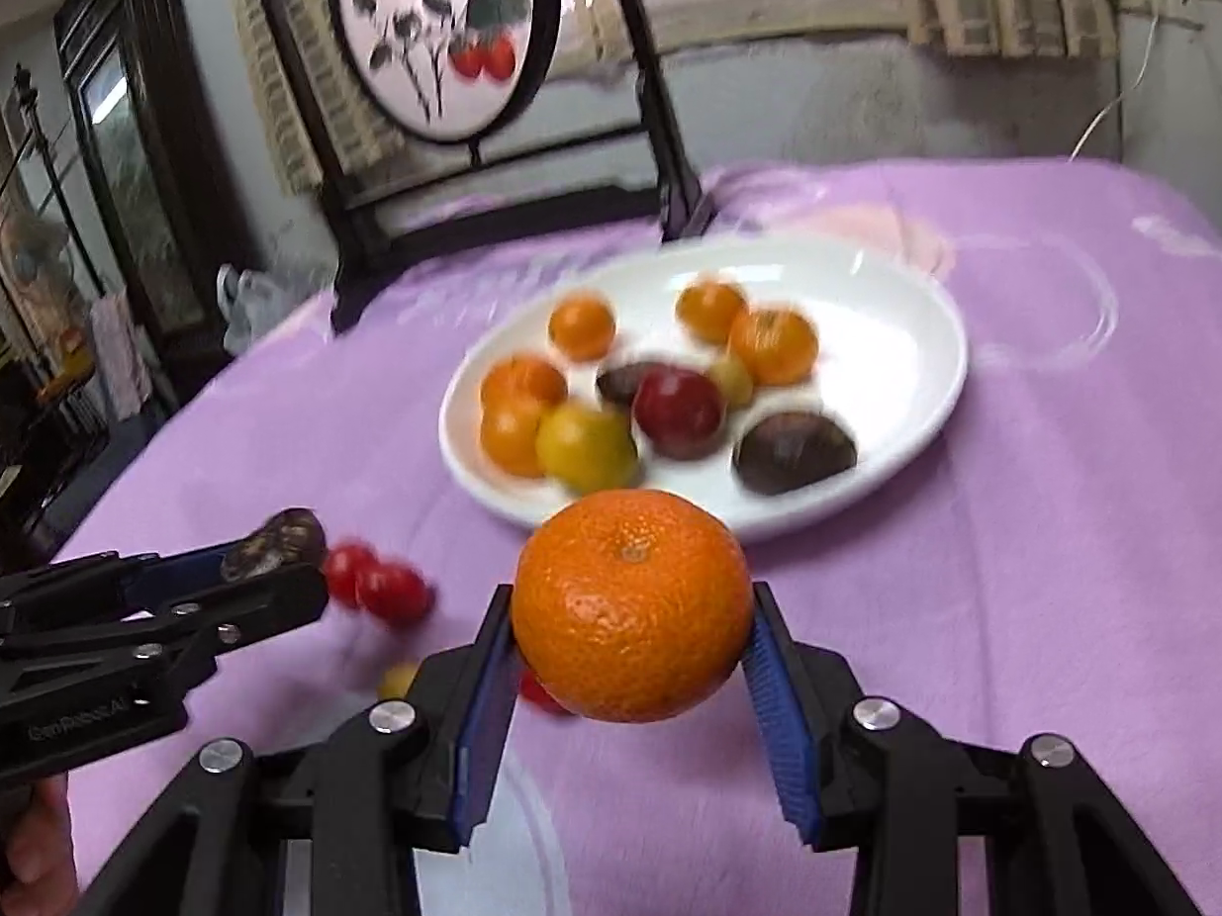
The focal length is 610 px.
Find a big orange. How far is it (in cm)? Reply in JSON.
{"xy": [631, 588], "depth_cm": 9.8}
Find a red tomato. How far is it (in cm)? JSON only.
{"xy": [395, 593], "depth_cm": 22.2}
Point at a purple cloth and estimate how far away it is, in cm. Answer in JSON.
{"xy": [1120, 596], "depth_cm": 14.9}
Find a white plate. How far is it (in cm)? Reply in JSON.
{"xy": [894, 346], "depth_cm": 27.6}
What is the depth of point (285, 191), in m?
1.102
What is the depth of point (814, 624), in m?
0.189
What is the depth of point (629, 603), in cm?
9.7
